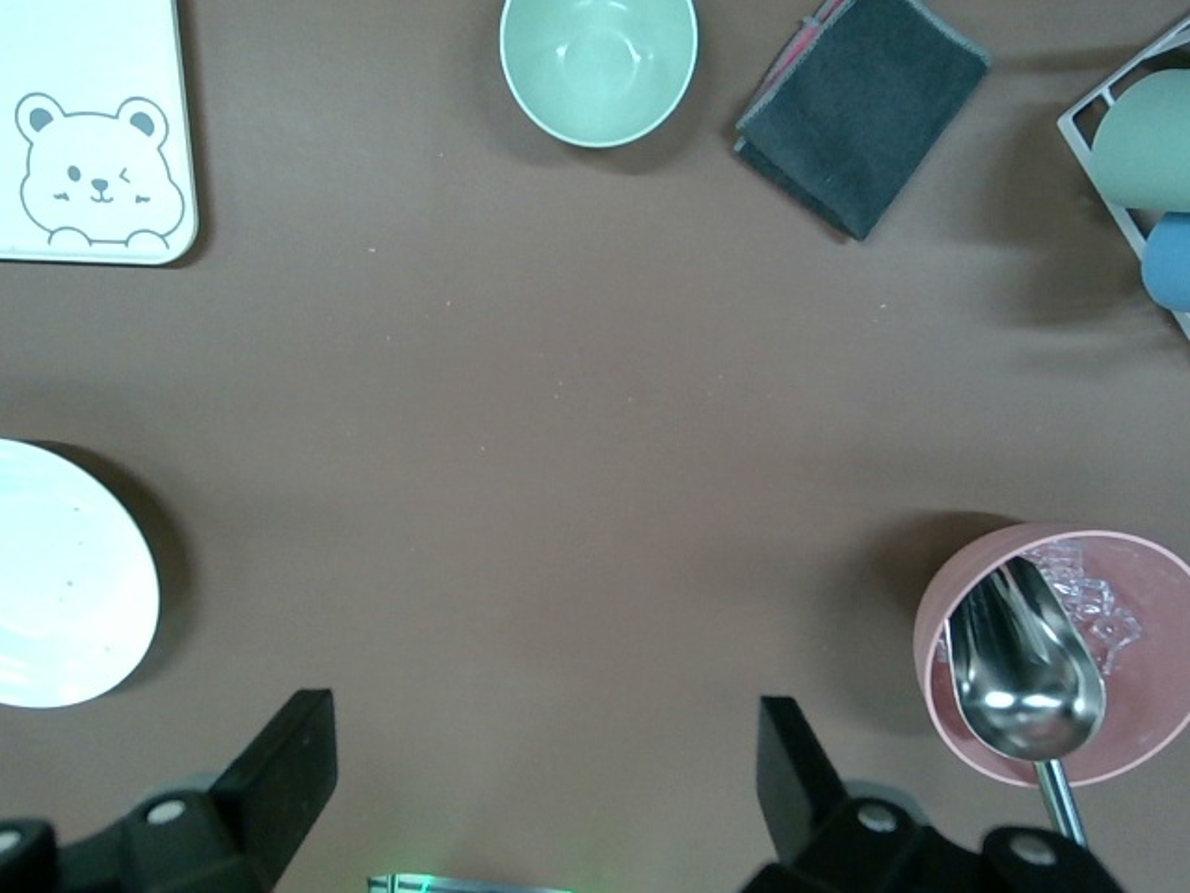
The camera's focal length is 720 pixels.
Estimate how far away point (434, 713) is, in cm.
61.6
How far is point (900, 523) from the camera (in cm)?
56.9
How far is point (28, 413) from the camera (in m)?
0.553
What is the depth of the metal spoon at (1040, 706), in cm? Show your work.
Physical span ≈ 9.4 cm
Edge pixels: (984, 741), (1098, 671)
Span in the image = sqrt((1098 - 984)^2 + (741 - 671)^2) = 134 px
Distance = focal length * physical span / span in the image = 720 * 9.4 / 134 = 50.5 cm
